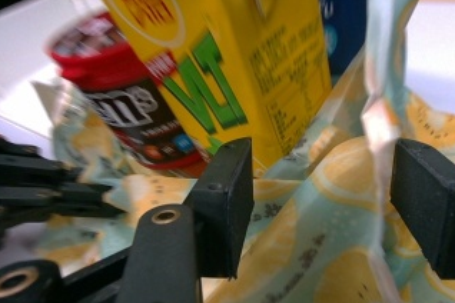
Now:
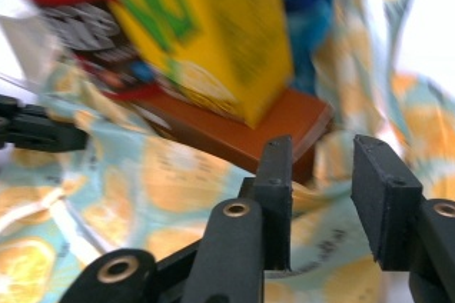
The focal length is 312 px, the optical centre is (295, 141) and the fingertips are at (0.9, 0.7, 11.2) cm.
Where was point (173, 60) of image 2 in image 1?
[214, 138]
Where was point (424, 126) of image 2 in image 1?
out of view
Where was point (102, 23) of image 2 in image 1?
[141, 101]
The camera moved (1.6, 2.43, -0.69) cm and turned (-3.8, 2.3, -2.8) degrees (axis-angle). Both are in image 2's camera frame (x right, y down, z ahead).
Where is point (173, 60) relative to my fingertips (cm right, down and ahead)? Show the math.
In image 1: (214, 138)
Lens distortion: small
With the camera's turn undone = (214, 138) rotated by (3.8, -2.3, 2.8) degrees = (201, 113)
Disparity in y = 113 - 60 = 53 px
Pixels from centre = 113 - 141 = -28 px
Depth = (focal length * move down - pixels from centre * move ahead) / disparity = (312 * 2.43 - (-28) * (-0.69)) / 53 = (758.16 - 19.32) / 53 = 738.84 / 53 = 13.9 cm
Right of the camera = (x - centre x) * depth / focal length = (173 - 295) * 13.9 / 312 = -5.4 cm
Down from the camera = (y - centre y) * depth / focal length = (60 - 141) * 13.9 / 312 = -3.6 cm
Offset = (right, down, depth) - fingertips = (-5.4, -3.6, 13.9) - (0.9, 0.7, 11.2) = (-6.3, -4.3, 2.7) cm
Between the fingers? no
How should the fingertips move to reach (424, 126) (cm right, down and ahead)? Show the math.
In image 1: out of view, so can't triangulate
Depth ~ 17.7 cm
Right of the camera = (x - centre x) * depth / focal length = (424 - 295) * 17.7 / 312 = 7.3 cm
Down from the camera = (y - centre y) * depth / focal length = (126 - 141) * 17.7 / 312 = -0.9 cm
Offset = (right, down, depth) - fingertips = (7.3, -0.9, 17.7) - (0.9, 0.7, 11.2) = (6.4, -1.6, 6.5) cm
Between the fingers? no
